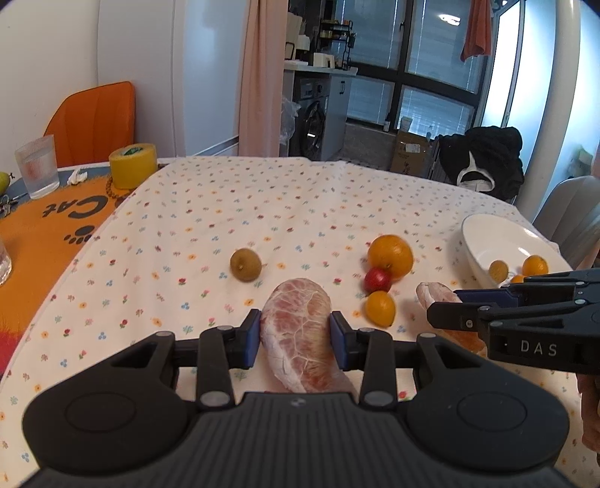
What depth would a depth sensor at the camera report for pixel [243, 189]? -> Around 37.6 cm
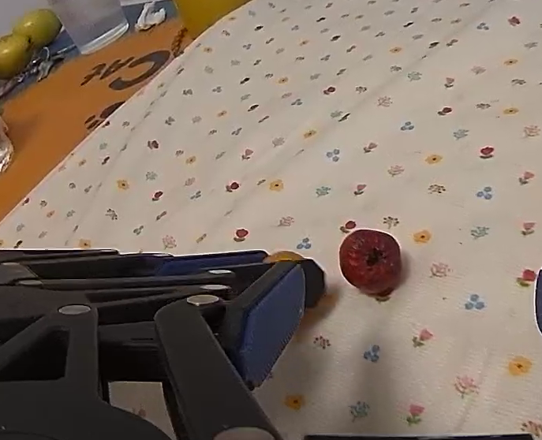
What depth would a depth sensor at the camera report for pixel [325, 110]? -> Around 34.5 cm
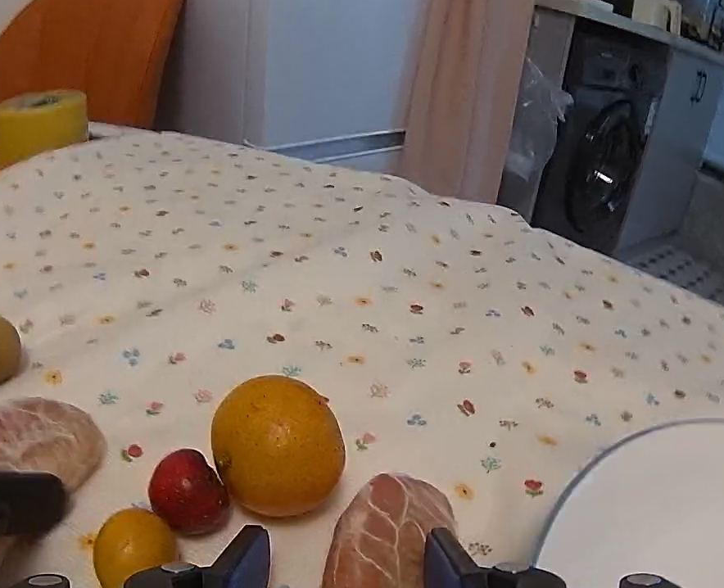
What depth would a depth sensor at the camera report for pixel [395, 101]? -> Around 110.5 cm
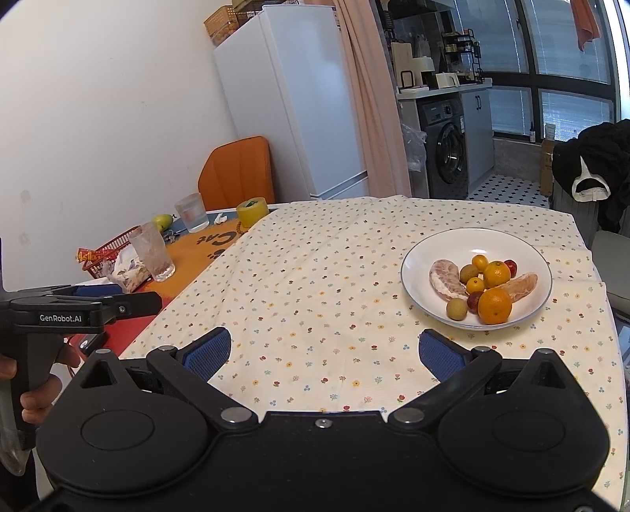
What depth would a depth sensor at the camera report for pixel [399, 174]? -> Around 141.5 cm
